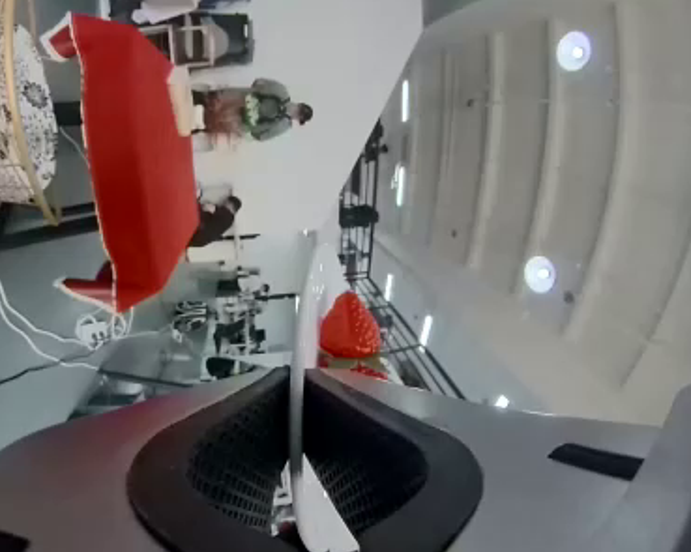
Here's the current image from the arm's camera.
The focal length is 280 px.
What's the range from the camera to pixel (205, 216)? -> 288.8 cm
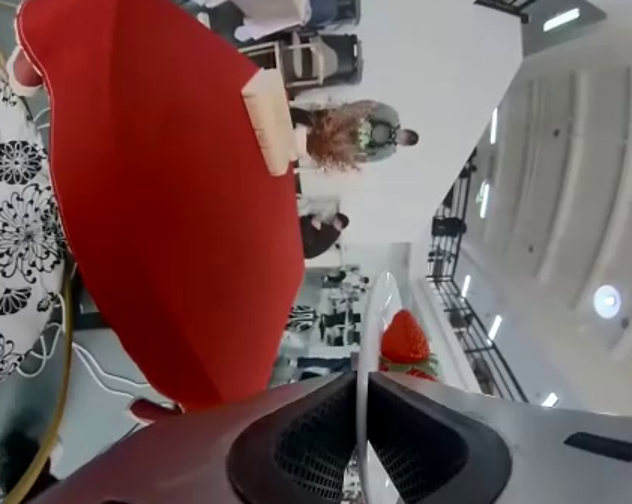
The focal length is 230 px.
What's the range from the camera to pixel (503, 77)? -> 219.2 cm
